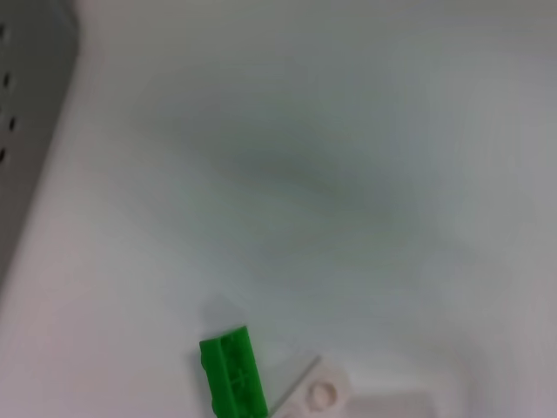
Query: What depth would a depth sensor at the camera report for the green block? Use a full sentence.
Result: The green block has a depth from the camera of 0.179 meters.
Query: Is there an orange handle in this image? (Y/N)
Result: N
